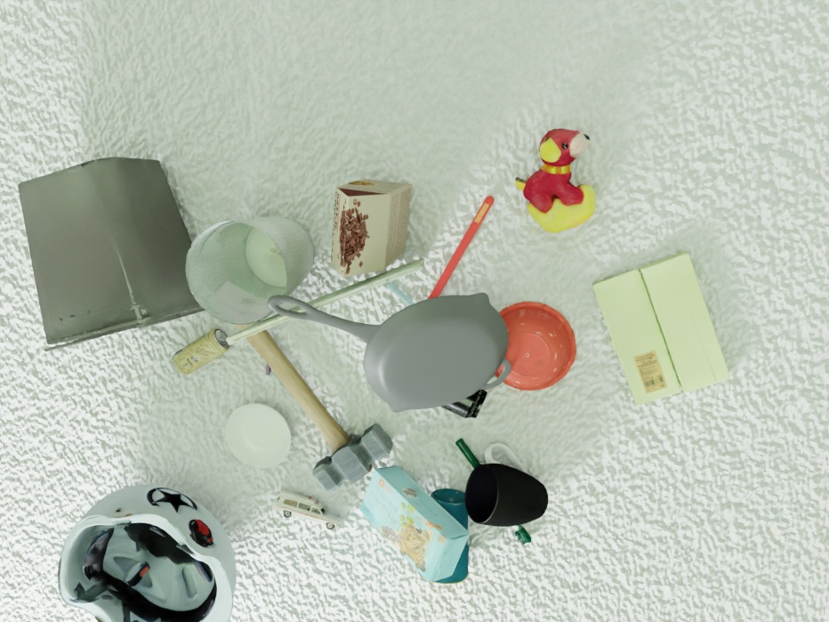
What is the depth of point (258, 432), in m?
1.223
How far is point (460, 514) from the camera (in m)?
1.166
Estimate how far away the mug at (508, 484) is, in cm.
116.5
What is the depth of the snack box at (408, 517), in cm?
116.8
